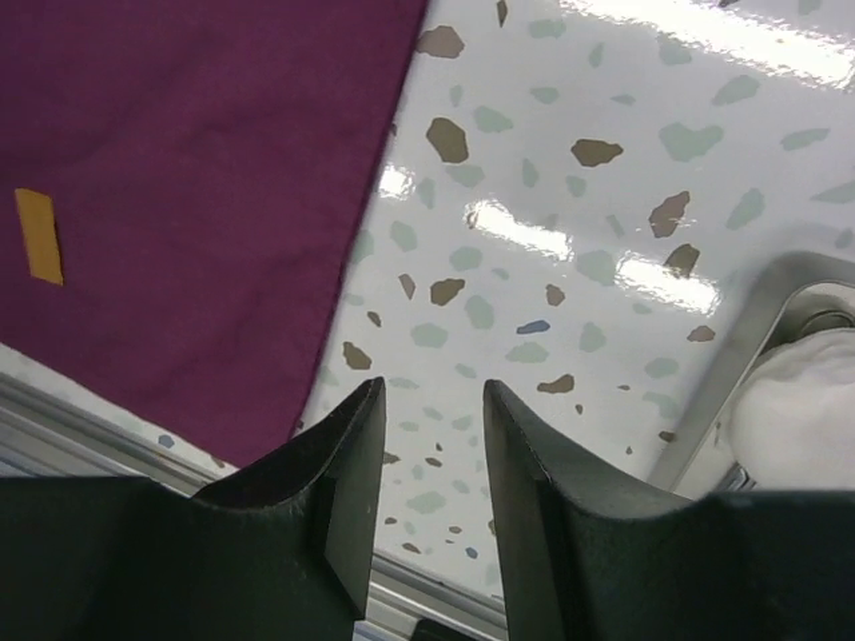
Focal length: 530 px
Sideways move to line up with the small orange-brown strip, please.

left: 238 mm

Straight-line distance, gripper fingertips to the cloth @ x=201, y=136?

192 mm

If I'm looking through this camera, how far away is the small orange-brown strip?

306 mm

